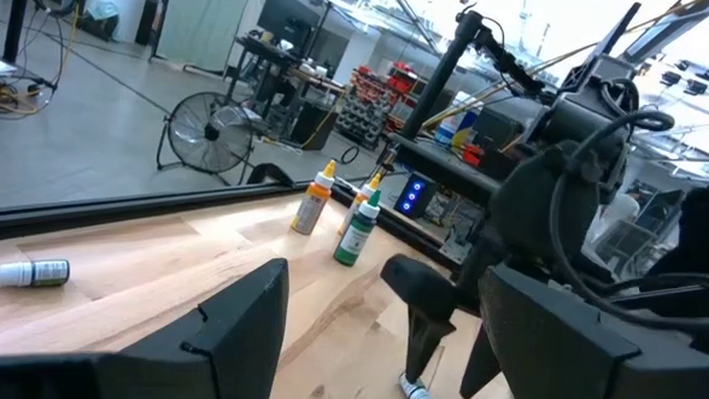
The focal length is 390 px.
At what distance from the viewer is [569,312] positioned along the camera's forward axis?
7.5cm

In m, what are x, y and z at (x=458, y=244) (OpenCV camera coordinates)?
(0.246, 0.106, 0.918)

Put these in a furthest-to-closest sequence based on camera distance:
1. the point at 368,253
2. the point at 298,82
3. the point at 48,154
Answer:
1. the point at 298,82
2. the point at 48,154
3. the point at 368,253

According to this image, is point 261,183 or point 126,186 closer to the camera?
point 261,183

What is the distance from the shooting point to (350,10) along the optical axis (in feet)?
14.60

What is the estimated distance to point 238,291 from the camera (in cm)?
8.0

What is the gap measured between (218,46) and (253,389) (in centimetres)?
481.1

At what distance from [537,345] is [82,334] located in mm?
324

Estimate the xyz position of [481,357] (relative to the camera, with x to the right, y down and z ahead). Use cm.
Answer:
(12.1, 15.0, 36.5)

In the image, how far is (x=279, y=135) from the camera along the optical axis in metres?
3.91

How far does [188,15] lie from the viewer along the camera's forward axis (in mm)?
4288

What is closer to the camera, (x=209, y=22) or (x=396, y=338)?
(x=396, y=338)

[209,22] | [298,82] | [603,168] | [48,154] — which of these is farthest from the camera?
[209,22]

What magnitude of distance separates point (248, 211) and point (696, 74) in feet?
15.13

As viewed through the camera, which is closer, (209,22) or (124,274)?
(124,274)

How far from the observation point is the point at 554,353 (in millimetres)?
75

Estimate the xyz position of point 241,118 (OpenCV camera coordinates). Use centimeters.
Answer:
(-79.3, -56.7, 276.0)

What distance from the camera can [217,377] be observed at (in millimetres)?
57

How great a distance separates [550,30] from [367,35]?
6.363ft

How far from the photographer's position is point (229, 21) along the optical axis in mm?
4217

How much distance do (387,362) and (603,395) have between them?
14.66 inches

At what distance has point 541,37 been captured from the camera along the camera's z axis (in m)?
4.17

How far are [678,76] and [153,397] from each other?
15.772ft
